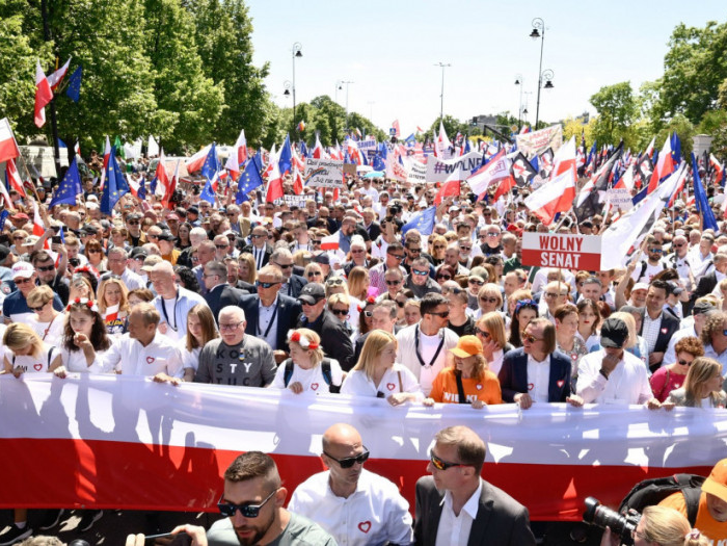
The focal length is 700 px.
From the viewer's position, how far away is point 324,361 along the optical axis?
536 cm

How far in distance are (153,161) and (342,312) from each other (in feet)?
102

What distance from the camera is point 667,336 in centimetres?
670

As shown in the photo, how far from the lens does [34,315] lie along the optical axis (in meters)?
6.60

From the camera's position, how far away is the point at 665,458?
4.84 meters

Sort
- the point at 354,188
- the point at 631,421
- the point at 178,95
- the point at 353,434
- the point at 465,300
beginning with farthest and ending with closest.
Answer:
the point at 178,95
the point at 354,188
the point at 465,300
the point at 631,421
the point at 353,434

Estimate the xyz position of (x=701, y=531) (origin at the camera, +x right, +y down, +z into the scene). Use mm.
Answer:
(1727, 1322, 3503)

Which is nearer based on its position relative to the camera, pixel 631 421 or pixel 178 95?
pixel 631 421

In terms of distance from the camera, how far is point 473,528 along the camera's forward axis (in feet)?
11.2

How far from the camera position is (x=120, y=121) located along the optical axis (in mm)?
26839

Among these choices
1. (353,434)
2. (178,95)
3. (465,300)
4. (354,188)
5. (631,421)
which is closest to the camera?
(353,434)

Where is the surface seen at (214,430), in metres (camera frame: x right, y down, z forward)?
(-1.07, 1.13, 5.12)

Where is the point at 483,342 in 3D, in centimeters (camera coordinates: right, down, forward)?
(97, 56, 564)

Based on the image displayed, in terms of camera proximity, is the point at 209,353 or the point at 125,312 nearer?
the point at 209,353

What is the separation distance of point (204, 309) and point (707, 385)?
3.81 meters

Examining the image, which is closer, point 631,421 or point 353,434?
point 353,434

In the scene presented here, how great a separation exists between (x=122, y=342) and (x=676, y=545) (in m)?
4.25

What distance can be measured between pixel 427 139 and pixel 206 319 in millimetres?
23793

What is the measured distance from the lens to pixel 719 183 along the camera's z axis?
32438 millimetres

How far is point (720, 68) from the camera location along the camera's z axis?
63.5 meters

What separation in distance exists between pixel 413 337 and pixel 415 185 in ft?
68.5

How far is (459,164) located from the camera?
14892 mm

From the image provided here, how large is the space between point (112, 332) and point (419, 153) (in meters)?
17.0
